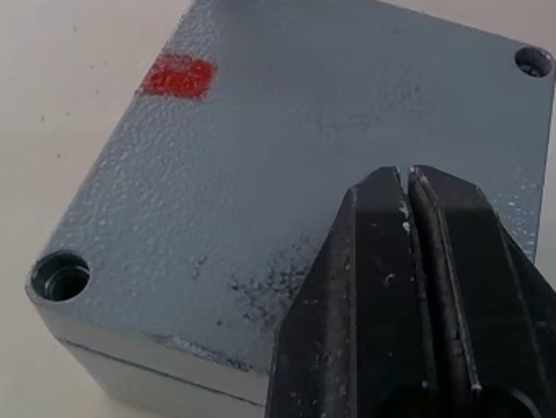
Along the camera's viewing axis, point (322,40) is 12.1 centimetres out.
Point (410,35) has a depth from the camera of 12.3 centimetres.
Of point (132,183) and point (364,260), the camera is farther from point (132,183).
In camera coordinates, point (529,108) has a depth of 11.6 centimetres.
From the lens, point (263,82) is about 11.6 centimetres away.
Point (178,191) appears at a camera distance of 10.5 centimetres.
